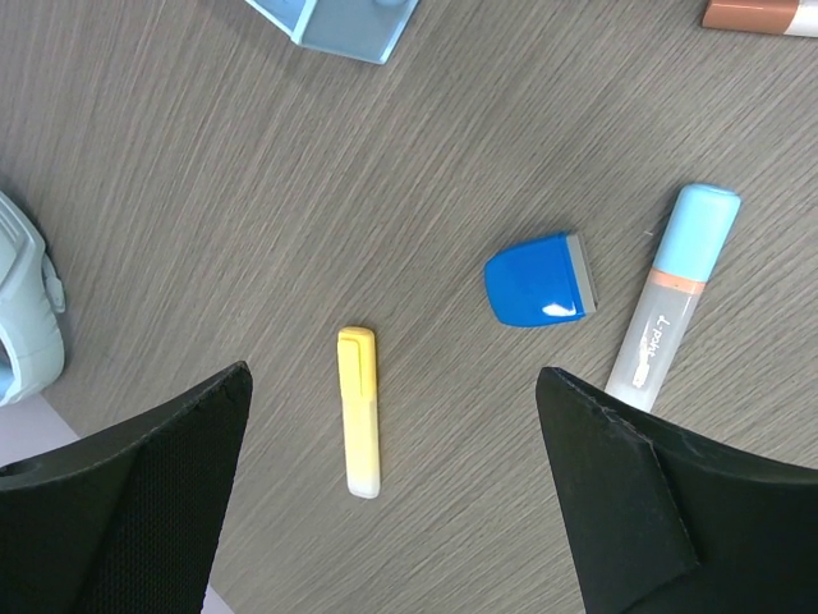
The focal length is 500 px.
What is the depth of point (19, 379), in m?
0.416
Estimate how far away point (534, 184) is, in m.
0.253
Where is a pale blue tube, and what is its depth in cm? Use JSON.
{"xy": [671, 294], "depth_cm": 22.5}
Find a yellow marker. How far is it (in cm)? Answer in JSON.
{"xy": [359, 409], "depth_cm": 31.6}
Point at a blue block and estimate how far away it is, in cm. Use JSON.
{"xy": [540, 280], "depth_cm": 24.3}
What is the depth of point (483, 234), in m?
0.271
